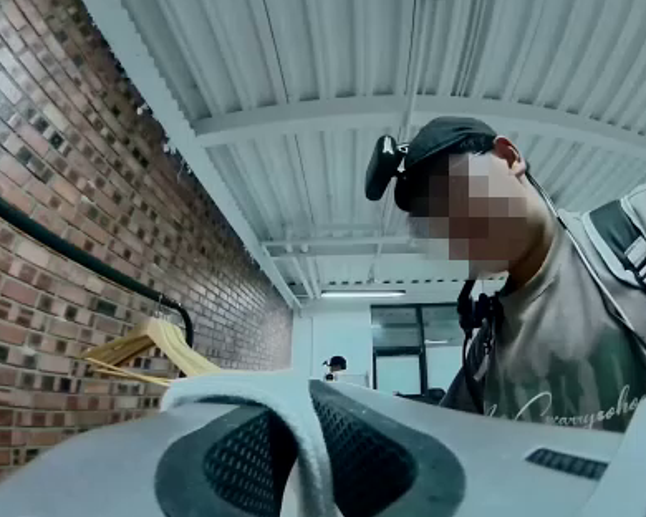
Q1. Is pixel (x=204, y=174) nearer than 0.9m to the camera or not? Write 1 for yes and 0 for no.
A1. 0

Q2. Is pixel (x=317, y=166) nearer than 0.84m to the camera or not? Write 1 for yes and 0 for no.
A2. 0

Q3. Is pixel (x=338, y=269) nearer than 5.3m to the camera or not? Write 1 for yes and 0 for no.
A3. 1

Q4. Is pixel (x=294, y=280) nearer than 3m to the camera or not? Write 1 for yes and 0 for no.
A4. 0

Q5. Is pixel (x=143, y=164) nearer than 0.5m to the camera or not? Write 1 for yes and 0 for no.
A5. 0

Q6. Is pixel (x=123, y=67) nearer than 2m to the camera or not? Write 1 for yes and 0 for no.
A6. 1

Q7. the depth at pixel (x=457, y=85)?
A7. 1.32m

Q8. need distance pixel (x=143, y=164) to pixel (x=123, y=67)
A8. 0.46m

